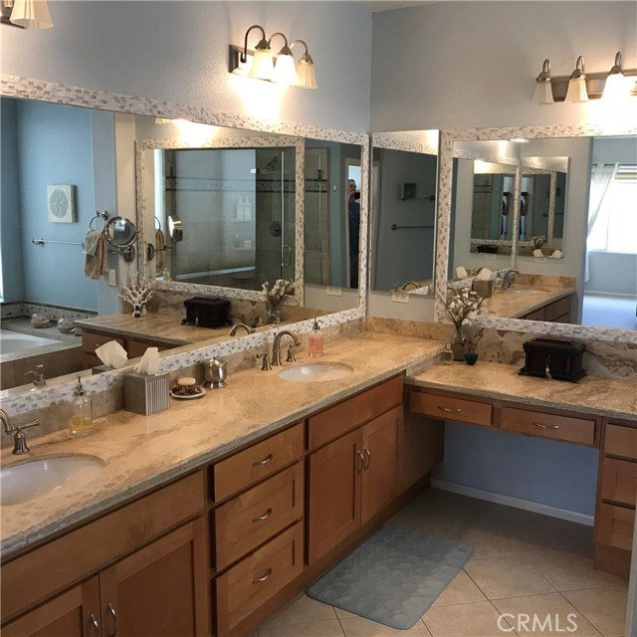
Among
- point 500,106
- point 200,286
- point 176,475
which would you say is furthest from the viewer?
point 500,106

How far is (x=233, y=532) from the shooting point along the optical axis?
2.26 m

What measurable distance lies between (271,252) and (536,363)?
4.51 ft

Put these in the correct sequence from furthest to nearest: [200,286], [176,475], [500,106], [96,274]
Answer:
[500,106], [200,286], [96,274], [176,475]

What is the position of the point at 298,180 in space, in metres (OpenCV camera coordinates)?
(-0.10, -0.67, 3.32)

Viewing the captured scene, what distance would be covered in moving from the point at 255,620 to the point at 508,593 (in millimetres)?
1099

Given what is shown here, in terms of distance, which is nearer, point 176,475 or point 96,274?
point 176,475

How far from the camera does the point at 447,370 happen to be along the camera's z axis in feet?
11.1

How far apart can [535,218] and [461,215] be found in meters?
0.41

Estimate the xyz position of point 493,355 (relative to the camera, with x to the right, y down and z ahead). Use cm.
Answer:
(91, 19, 357)

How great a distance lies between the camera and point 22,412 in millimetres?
2111

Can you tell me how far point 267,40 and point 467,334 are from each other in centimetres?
177

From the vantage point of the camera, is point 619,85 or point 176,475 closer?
point 176,475

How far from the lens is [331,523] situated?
2.84 m

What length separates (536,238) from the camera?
11.0ft

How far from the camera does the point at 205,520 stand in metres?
2.13

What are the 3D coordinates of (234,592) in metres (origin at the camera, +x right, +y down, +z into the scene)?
(-0.28, 0.92, 2.30)

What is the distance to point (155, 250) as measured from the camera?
261cm

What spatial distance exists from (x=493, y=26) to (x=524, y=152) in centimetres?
64

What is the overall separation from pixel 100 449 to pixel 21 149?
92 centimetres

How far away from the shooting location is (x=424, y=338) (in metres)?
3.75

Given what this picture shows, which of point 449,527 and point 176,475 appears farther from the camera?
point 449,527

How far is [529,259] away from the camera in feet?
11.1
